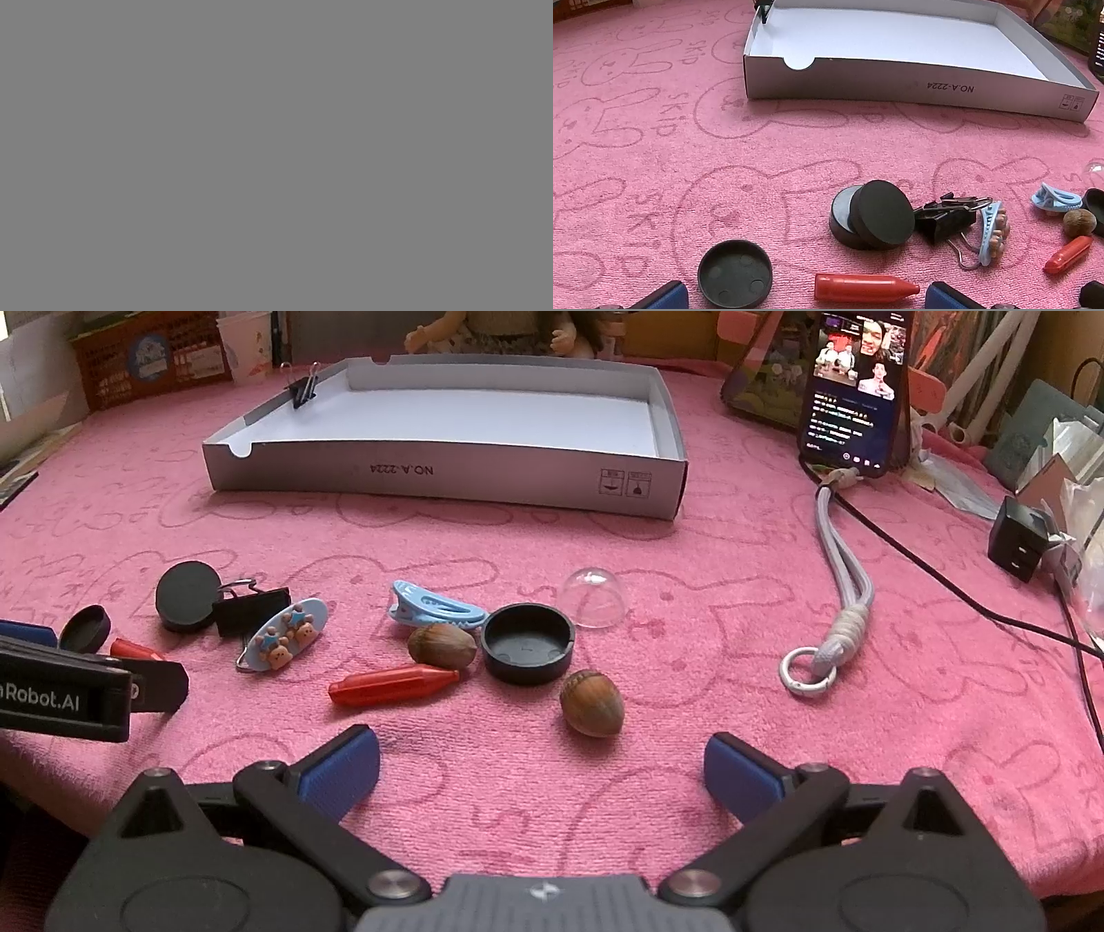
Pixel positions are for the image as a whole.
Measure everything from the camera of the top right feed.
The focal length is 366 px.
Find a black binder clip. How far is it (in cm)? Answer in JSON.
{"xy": [945, 217], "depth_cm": 16.7}
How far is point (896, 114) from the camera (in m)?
0.248
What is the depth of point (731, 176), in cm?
20.6
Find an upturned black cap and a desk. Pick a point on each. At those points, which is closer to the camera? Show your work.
Upturned black cap: at (735, 274), depth ~ 15.9 cm
Desk: at (591, 144), depth ~ 22.9 cm
Depths: 15.9 < 22.9
Closer: upturned black cap
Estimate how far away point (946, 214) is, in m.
0.167
